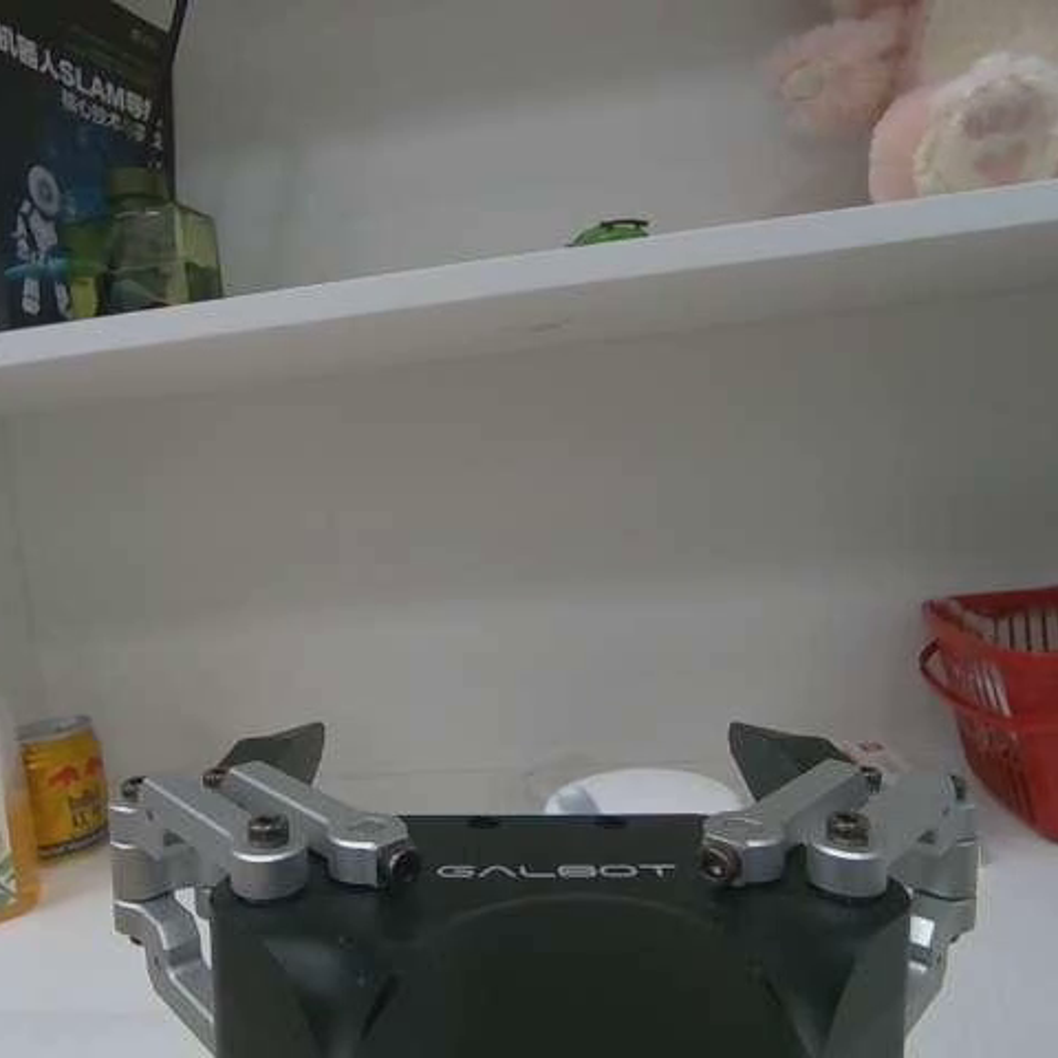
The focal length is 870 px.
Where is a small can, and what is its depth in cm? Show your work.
Location: (62, 750)
Edges: (55, 718), (77, 848)
Size in the image = √((77 − 55)² + (848 − 718)²) = 132 px
True size ≈ 9.3 cm
Distance from the camera = focal length × true size ÷ size in the image = 870 × 9.3 ÷ 132 = 61.3 cm
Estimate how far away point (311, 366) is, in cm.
61.4
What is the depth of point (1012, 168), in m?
0.396
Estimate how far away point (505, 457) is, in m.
0.665
